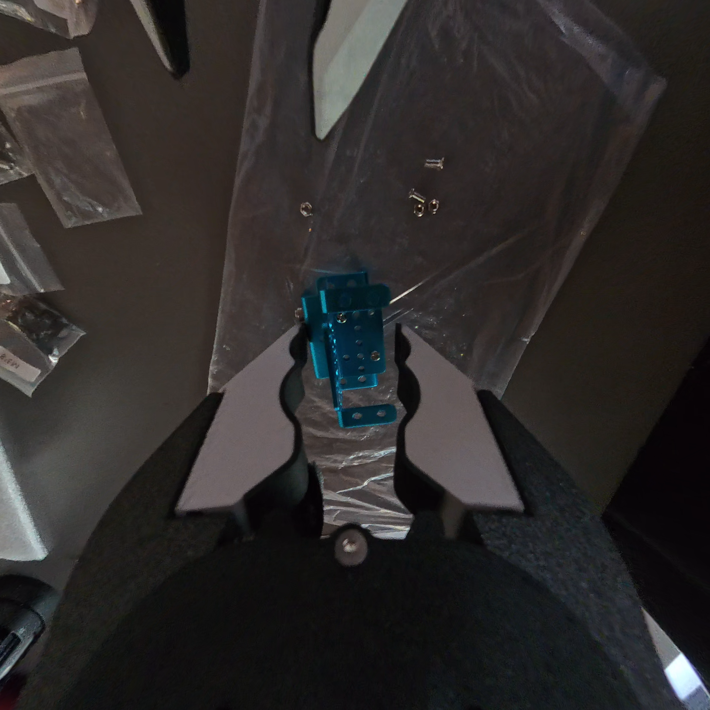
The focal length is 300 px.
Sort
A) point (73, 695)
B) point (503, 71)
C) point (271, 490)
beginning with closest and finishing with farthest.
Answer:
point (73, 695) < point (271, 490) < point (503, 71)

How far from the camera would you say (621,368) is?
18.6 cm

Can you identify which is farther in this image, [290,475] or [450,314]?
[450,314]

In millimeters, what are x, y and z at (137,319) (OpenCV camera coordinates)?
(-119, -19, 162)

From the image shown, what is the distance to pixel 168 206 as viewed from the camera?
0.468 feet

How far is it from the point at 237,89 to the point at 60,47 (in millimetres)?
69

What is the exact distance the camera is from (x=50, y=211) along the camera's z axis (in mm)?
141

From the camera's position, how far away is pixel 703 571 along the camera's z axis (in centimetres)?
17.5

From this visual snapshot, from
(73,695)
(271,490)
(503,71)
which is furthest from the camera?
(503,71)

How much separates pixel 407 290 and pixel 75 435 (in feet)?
0.736

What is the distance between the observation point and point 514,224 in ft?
0.499

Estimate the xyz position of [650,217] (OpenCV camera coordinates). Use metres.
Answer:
(0.152, -0.070, 0.153)

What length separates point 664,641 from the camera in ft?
1.043

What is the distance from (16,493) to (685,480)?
1.432 ft

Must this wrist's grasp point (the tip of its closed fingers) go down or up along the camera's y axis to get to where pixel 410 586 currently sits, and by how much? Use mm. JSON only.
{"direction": "down", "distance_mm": 51}

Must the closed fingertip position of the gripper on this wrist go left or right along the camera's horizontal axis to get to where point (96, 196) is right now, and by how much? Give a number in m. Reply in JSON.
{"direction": "left", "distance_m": 0.121}

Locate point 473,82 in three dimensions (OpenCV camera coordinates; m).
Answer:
(0.051, -0.118, 0.129)

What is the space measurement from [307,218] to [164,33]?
2.98 inches

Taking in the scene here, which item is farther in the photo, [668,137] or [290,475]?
[668,137]

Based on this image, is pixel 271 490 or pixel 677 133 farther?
pixel 677 133

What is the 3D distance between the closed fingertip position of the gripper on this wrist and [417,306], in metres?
0.039

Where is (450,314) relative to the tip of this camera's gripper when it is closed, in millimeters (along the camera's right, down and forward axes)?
(54, -9, 16)

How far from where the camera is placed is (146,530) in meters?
0.057

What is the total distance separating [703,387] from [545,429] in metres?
0.092

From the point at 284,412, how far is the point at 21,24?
0.185m

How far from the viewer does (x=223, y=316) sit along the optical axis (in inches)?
6.44

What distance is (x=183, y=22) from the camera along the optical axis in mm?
82
